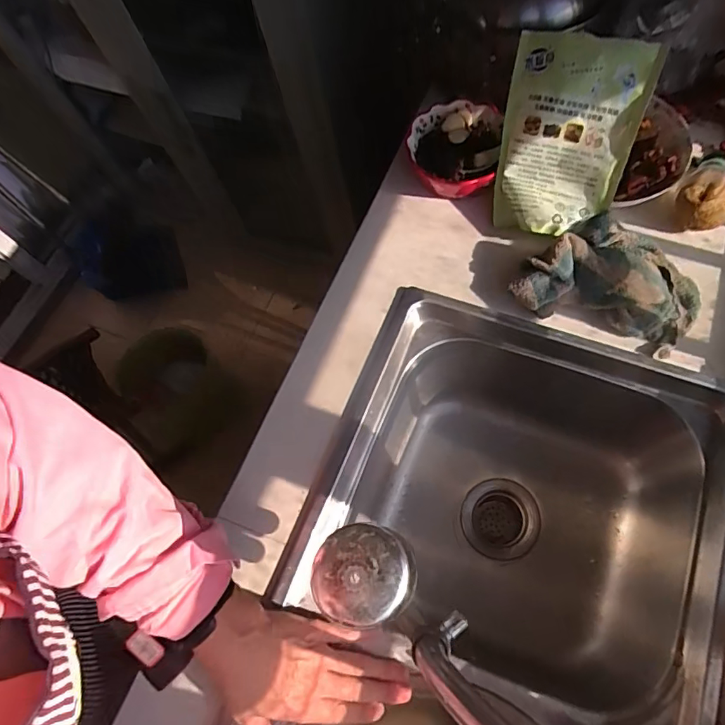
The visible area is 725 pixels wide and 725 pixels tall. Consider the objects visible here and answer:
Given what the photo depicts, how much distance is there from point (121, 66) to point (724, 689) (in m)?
1.411

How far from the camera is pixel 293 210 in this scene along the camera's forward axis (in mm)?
1485

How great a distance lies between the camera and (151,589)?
0.362 meters

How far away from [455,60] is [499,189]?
0.180m

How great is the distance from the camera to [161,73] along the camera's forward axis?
1048 millimetres

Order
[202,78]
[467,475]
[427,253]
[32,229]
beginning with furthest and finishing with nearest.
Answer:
[32,229] > [202,78] > [467,475] > [427,253]

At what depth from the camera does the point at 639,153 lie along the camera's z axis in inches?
23.85

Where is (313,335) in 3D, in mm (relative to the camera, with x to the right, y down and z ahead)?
(-54, -31, 592)

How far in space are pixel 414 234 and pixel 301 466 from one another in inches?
12.54

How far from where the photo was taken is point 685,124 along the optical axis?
0.605m

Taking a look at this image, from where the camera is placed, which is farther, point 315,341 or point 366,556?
point 315,341

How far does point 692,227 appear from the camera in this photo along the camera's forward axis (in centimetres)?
56.2

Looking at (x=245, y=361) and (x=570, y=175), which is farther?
(x=245, y=361)

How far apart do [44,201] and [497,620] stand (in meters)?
1.416

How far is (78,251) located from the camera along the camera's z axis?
145.3 centimetres

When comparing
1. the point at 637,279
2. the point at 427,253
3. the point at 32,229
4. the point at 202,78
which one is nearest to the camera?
the point at 637,279

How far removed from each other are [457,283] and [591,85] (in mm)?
250

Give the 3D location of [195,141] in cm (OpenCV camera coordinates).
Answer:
(-38.1, -51.6, 122.9)

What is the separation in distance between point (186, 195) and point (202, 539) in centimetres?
134.3

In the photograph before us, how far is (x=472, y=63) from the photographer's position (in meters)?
0.639

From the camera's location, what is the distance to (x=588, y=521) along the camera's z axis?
625 mm

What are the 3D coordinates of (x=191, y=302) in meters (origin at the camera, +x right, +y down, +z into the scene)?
(-0.509, -0.178, 1.567)

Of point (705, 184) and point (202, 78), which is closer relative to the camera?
point (705, 184)
